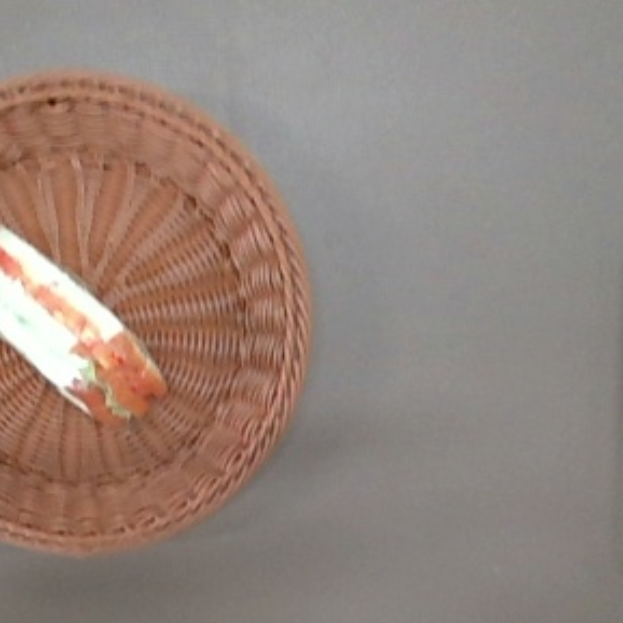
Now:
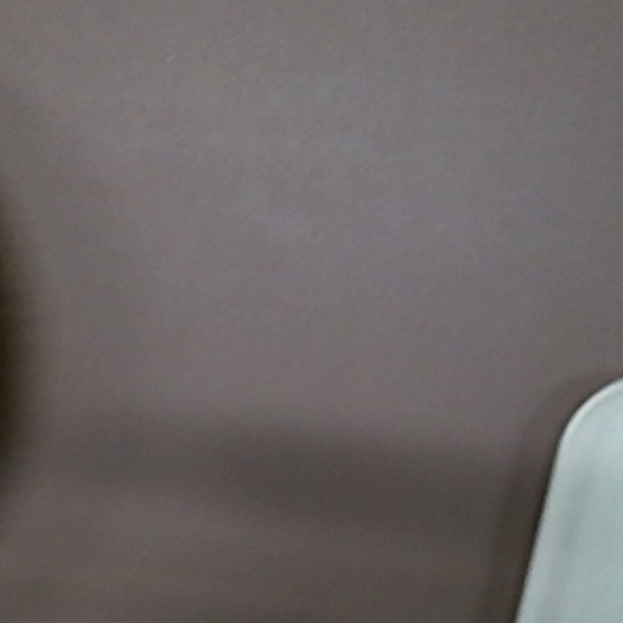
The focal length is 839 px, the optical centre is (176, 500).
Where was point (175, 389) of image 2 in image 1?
[403, 291]
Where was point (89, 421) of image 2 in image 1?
[347, 328]
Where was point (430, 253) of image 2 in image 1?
[553, 165]
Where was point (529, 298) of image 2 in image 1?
[619, 180]
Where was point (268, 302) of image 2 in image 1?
[456, 220]
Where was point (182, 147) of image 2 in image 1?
[384, 130]
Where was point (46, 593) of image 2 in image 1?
[332, 457]
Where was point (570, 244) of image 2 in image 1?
out of view
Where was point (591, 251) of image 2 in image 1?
out of view
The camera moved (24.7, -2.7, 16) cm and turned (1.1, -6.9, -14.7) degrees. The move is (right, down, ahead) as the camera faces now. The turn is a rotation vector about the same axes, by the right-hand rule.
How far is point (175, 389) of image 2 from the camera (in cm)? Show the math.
In image 1: (403, 291)
Lens distortion: small
Without the rotation = (403, 291) rotated by (-1.1, 6.9, 14.7) degrees = (560, 379)
Parallax in x = 560 - 175 = 385 px
Pixels from centre = 560 - 176 = 384 px
Depth = (focal length * move right - pixels from centre * move ahead) / parallax = (839 * 24.7 - 384 * 16) / 385 = (20723.3 - 6144) / 385 = 14579.3 / 385 = 37.9 cm
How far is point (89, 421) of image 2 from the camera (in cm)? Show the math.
In image 1: (347, 328)
Lens distortion: small
Without the rotation = (347, 328) rotated by (-1.1, 6.9, 14.7) degrees = (491, 402)
Parallax in x = 491 - 89 = 402 px
Pixels from centre = 491 - 176 = 315 px
Depth = (focal length * move right - pixels from centre * move ahead) / parallax = (839 * 24.7 - 315 * 16) / 402 = (20723.3 - 5040) / 402 = 15683.3 / 402 = 39.0 cm
